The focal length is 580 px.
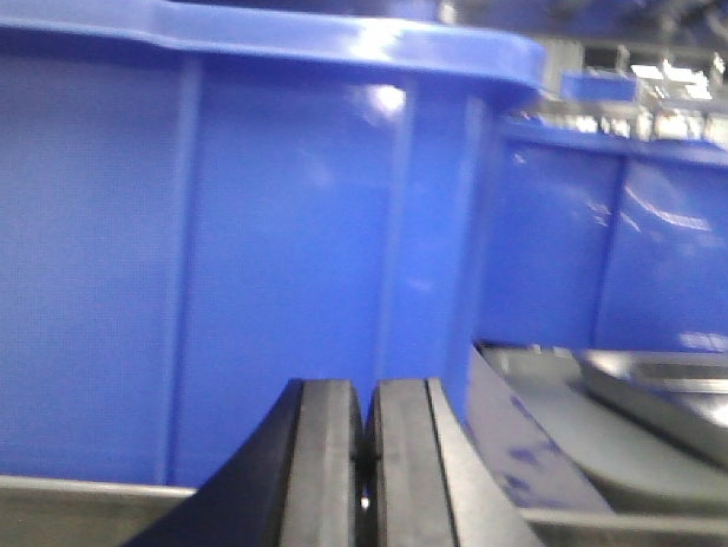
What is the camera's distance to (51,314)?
0.645 feet

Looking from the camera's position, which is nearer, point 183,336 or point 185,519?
point 185,519

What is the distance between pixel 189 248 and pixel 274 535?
139 mm

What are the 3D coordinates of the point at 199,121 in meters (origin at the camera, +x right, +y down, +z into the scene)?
(-0.053, -0.049, 0.184)

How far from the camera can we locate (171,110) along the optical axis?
18.2cm

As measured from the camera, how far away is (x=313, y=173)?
0.625ft

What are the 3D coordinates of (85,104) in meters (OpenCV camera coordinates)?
(-0.088, -0.053, 0.181)

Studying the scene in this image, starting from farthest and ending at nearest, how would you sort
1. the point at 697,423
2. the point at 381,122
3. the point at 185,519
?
the point at 697,423
the point at 381,122
the point at 185,519

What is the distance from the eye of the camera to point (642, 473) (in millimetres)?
319

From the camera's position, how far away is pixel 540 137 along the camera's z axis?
42.6 cm

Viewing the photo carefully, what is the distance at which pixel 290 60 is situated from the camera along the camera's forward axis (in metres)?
0.169

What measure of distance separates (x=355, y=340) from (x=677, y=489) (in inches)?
8.18

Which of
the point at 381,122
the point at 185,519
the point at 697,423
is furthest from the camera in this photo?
the point at 697,423

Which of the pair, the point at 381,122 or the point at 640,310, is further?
the point at 640,310

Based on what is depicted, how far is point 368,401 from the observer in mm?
214

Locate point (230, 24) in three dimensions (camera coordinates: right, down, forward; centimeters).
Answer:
(-3.8, -7.1, 16.2)

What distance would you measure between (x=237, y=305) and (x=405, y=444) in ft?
0.406

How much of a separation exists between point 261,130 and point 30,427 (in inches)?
5.19

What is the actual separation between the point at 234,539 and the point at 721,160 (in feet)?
1.594

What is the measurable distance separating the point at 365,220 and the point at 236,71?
0.204 ft

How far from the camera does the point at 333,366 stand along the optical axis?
0.671 ft

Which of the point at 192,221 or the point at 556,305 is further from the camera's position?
the point at 556,305

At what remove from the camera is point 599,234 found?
17.90 inches
